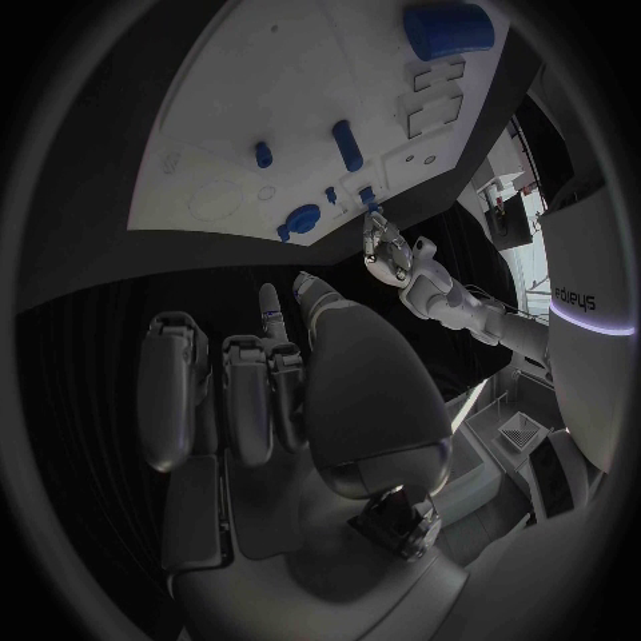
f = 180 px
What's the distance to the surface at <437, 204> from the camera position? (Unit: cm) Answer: About 48.9 cm
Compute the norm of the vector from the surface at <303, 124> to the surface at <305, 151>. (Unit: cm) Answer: About 2.9 cm
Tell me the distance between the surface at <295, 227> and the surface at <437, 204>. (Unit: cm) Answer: About 53.3 cm
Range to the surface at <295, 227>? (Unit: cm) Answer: About 28.8 cm
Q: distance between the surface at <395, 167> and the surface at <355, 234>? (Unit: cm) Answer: About 31.9 cm
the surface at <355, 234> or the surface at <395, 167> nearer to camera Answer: The surface at <395, 167>
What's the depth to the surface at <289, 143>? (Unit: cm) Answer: About 12.6 cm
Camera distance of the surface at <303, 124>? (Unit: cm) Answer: About 11.2 cm
